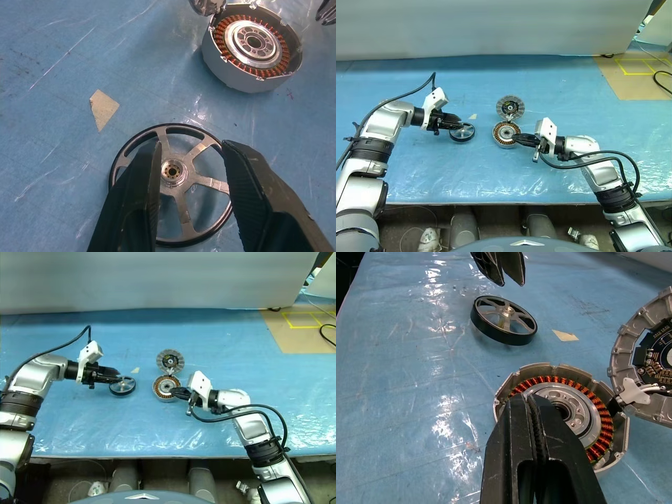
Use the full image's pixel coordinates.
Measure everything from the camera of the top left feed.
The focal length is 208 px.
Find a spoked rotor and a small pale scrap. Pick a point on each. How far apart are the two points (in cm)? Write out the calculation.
Spoked rotor: pixel (173, 189), depth: about 12.5 cm
Small pale scrap: pixel (103, 107), depth: about 17.2 cm
Offset in the image plane: about 7.8 cm
Depth offset = 17.2 - 12.5 = 4.7 cm
Distance = sqrt(offset in the image plane^2 + depth offset^2) = sqrt(7.8^2 + 4.7^2) = 9.1 cm
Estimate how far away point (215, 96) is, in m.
0.19
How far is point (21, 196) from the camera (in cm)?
13.7
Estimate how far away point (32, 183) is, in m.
0.14
